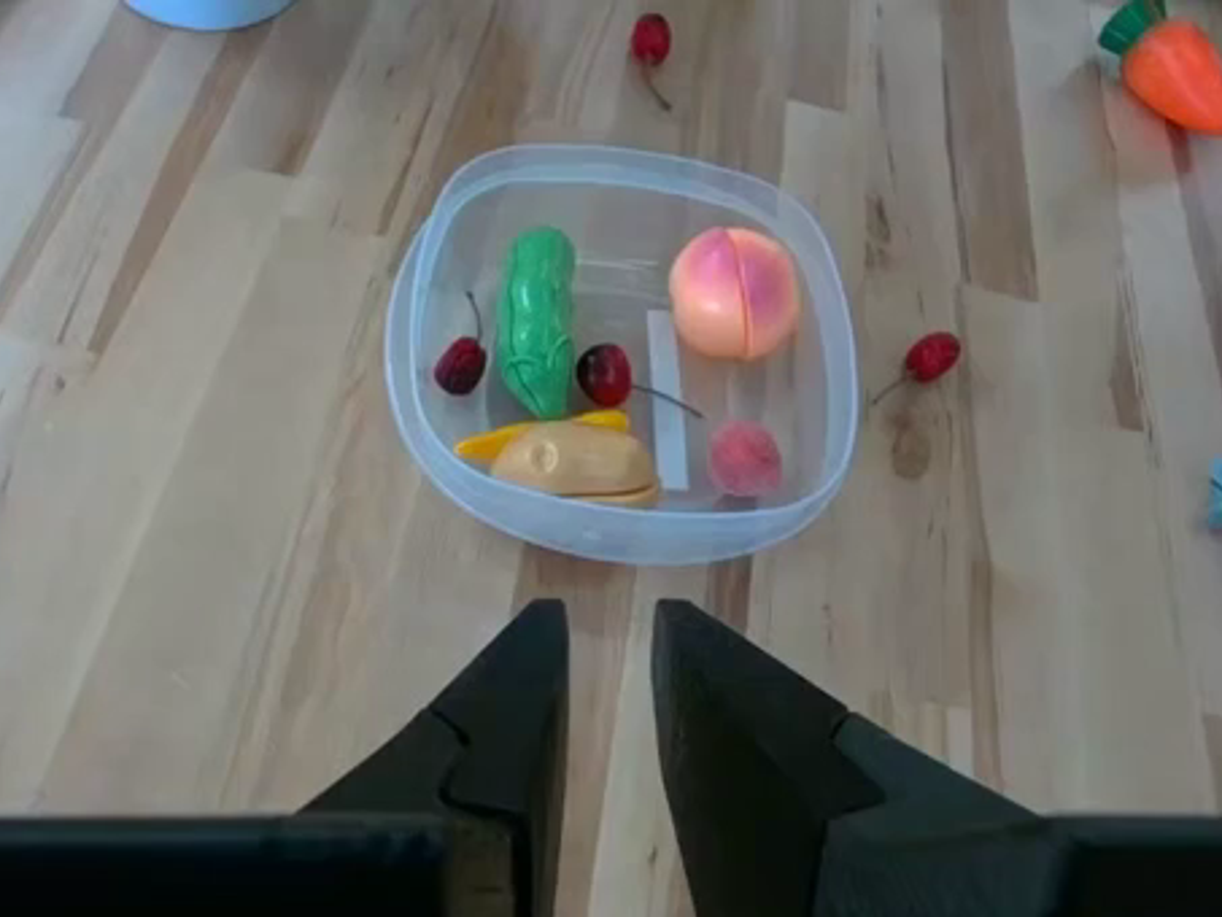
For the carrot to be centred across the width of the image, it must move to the left.
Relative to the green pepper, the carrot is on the right in the image.
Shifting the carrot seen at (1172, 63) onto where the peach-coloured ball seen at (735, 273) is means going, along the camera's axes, 27.3 centimeters left, 15.3 centimeters down and 14.1 centimeters back.
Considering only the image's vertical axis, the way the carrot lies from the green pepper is up.
